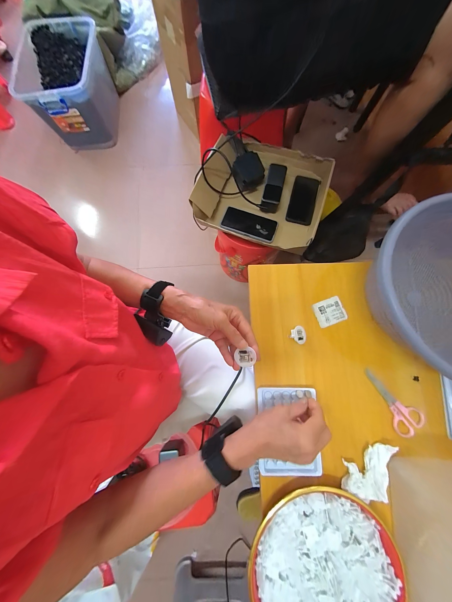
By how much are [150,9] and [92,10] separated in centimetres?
28.6

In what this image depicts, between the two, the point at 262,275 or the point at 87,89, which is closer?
the point at 262,275

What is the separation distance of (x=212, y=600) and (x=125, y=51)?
92.33 inches

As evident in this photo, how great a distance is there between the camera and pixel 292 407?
0.935 ft

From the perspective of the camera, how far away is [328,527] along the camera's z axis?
28.5 cm

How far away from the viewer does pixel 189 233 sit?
3.881 feet

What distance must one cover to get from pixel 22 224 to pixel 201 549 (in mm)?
1120

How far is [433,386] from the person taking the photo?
343mm

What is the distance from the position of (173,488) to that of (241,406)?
0.155 metres

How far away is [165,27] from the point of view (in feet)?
2.363

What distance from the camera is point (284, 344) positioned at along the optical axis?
37.7cm

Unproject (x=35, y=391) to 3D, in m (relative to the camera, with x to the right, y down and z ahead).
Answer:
(-0.144, 0.069, 0.144)

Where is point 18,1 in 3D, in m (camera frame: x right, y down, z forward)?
(-1.261, -1.824, 1.153)

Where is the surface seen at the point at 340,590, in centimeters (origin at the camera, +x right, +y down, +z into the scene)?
(16.0, 40.3, 26.5)

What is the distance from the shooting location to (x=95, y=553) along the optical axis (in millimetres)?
204

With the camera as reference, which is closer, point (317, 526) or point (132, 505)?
point (132, 505)

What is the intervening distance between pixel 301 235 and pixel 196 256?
78.7cm

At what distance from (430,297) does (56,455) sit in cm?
60.1

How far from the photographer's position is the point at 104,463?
19.5 centimetres

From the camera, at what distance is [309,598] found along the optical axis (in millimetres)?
265

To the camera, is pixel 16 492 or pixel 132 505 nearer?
pixel 16 492

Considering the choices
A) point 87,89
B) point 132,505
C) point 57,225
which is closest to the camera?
point 57,225

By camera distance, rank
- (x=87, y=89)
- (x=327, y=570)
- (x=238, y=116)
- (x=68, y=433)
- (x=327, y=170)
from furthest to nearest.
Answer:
(x=87, y=89), (x=327, y=170), (x=238, y=116), (x=327, y=570), (x=68, y=433)
